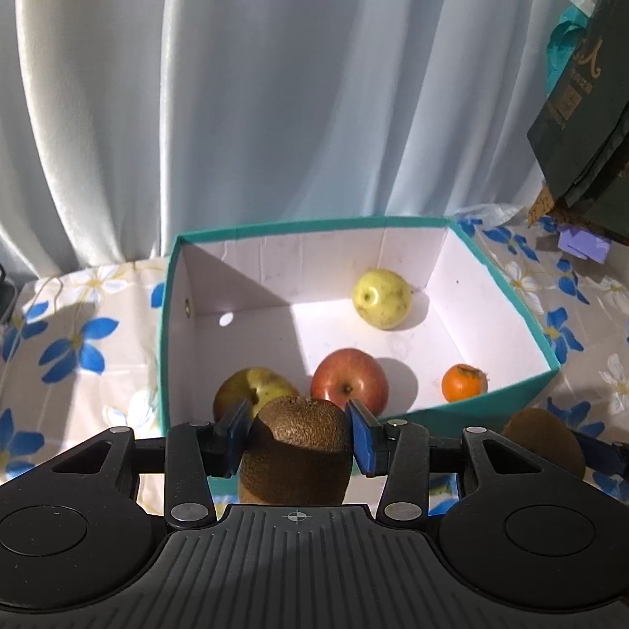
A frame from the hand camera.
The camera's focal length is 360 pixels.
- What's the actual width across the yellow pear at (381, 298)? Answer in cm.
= 6.2
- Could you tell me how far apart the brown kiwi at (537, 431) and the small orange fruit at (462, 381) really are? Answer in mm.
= 140
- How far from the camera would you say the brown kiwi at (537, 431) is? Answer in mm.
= 164
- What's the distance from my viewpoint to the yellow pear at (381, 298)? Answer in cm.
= 35.3
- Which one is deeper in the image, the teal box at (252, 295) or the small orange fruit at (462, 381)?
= teal box
